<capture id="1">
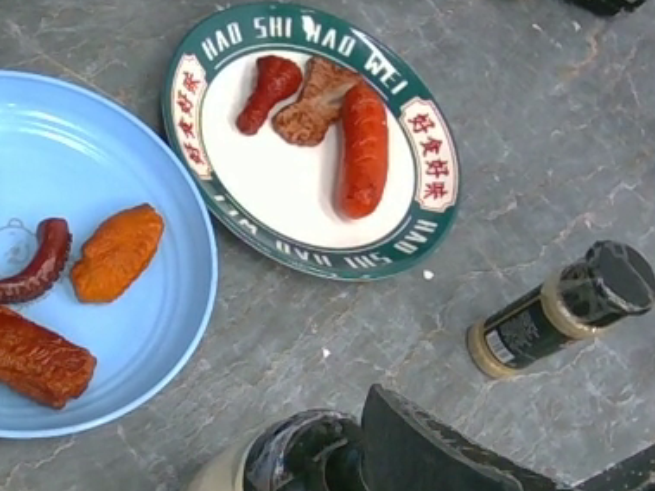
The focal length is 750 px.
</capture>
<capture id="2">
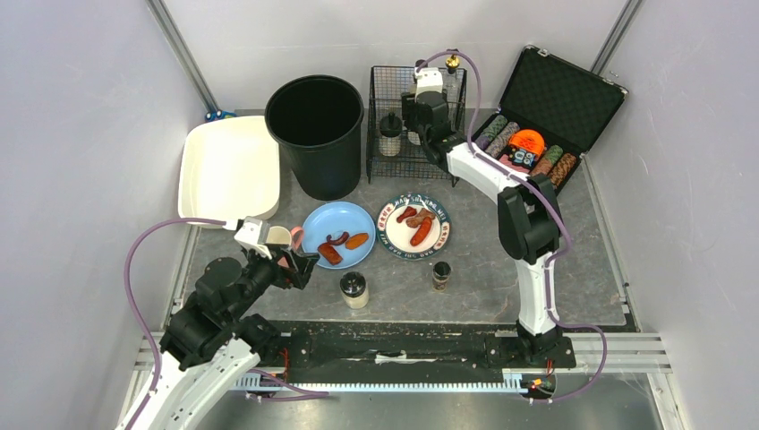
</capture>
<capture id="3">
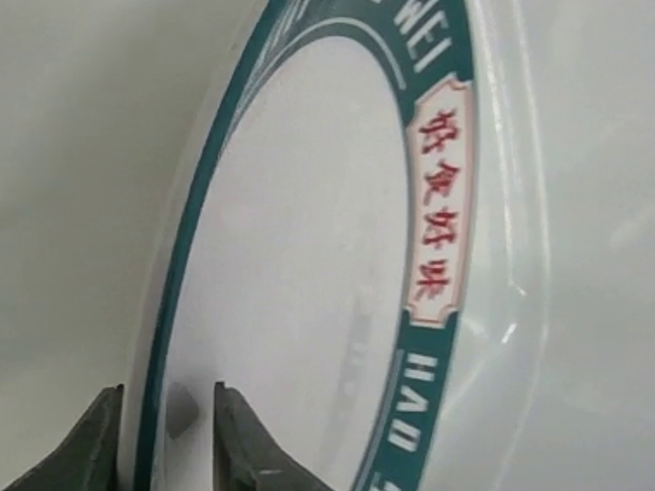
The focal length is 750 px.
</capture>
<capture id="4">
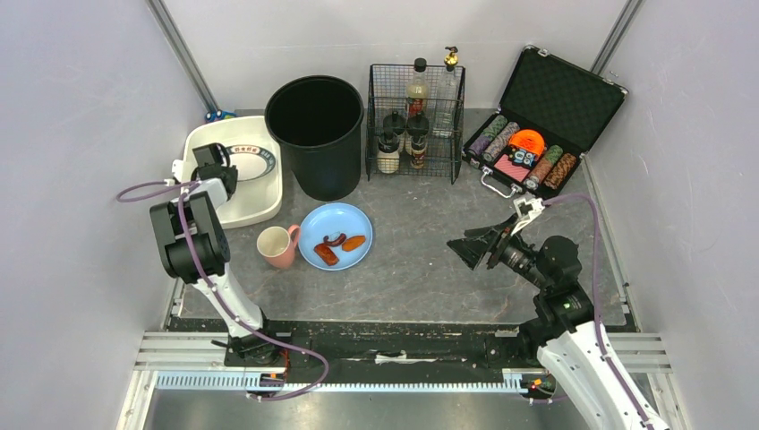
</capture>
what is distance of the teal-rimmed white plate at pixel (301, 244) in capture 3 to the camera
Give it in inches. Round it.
Around 7 inches
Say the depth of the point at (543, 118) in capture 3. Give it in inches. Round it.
Around 11 inches
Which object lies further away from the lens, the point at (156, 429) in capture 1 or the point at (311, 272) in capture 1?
The point at (311, 272) in capture 1
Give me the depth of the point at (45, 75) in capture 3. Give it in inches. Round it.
Around 6 inches
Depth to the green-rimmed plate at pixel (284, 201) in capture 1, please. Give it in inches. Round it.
Around 18 inches
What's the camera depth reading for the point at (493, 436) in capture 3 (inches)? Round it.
Around 11 inches
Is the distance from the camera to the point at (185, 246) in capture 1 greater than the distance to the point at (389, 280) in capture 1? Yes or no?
No
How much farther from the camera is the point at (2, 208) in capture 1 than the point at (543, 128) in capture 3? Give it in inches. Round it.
4 inches
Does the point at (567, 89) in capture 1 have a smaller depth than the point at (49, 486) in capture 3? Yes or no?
No
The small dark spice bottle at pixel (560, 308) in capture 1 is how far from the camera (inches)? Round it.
Around 16 inches
